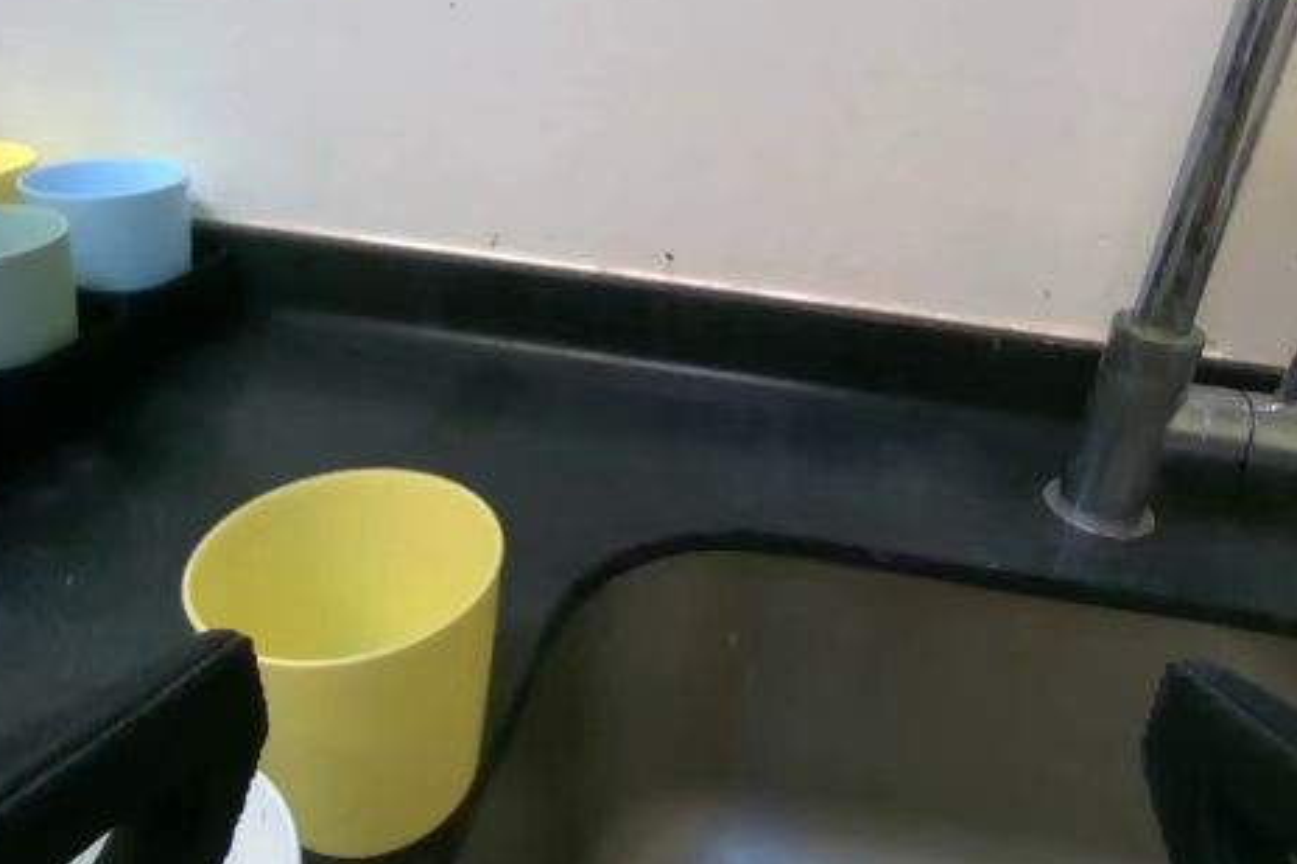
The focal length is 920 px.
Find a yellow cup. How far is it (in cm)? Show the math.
Location: (348, 566)
Opposite edges: (301, 482), (455, 802)
Apparent size = √((455 - 301)² + (802 - 482)²) = 355 px
Physical size ≈ 9.8 cm
Distance from the camera = focal length × physical size / apparent size = 920 × 9.8 / 355 = 25.4 cm
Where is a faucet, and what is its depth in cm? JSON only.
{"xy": [1155, 415], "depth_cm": 37.7}
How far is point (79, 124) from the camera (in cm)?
51.2
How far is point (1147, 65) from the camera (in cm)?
41.5
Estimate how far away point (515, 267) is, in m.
0.498
